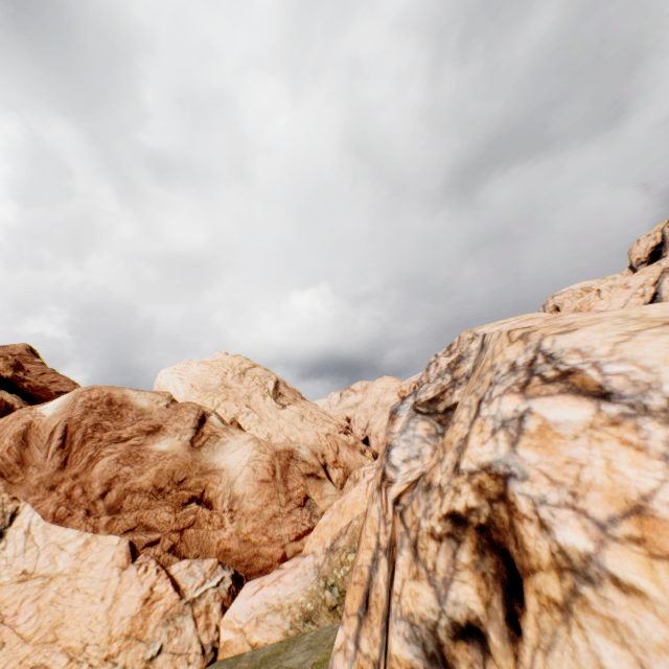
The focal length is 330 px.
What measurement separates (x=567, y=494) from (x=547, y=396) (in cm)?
131

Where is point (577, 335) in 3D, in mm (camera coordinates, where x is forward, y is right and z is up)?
(5020, 3647, -8)

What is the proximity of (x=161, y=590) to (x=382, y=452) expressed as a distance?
12.9 m

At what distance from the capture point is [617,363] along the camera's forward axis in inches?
164

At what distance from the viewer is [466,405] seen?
19.7 ft

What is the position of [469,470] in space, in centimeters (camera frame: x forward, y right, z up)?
(504, 204, -205)

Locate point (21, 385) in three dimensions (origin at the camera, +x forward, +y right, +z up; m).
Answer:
(32.44, -30.36, -4.92)

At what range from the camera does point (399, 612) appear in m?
5.16

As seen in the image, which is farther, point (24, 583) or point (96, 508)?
point (96, 508)

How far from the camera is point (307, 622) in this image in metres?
13.3

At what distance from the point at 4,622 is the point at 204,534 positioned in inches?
288

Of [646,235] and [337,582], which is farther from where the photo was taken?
[646,235]

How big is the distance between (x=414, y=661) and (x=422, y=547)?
1.42 meters

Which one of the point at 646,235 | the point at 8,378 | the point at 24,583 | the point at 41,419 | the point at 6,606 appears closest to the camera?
the point at 6,606

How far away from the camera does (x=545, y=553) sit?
3783 millimetres

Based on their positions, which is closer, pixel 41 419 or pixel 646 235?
pixel 41 419

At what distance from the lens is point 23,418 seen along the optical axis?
18.2 m

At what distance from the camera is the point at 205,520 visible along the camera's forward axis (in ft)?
57.0

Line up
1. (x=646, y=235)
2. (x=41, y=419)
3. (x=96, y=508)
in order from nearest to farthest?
(x=96, y=508) < (x=41, y=419) < (x=646, y=235)

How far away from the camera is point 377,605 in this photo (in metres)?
6.30

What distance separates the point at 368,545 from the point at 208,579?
12.8m

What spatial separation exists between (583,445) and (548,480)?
0.58 m

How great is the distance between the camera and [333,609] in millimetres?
13164
